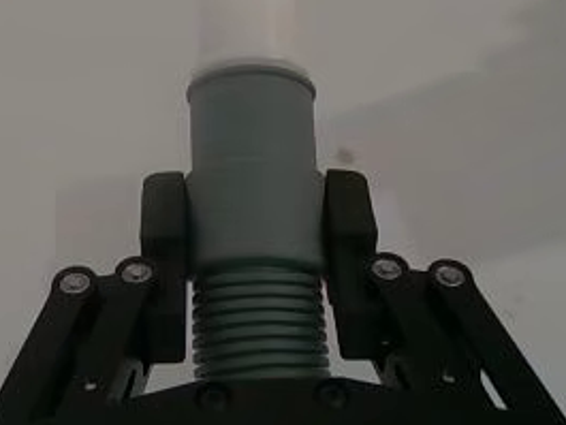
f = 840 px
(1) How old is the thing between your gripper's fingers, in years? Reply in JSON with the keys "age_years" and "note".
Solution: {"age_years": null, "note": "The photo can't show how old it is."}
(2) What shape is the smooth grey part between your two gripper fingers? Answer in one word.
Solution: Cylindrical
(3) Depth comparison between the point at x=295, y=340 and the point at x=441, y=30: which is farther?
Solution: The point at x=441, y=30
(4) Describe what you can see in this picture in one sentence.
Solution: A black two-fingered gripper is around a grey tubular fitting with a ribbed section below it and a pale tube above it, against a plain light grey background.
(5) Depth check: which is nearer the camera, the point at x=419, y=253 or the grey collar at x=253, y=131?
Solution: The grey collar at x=253, y=131
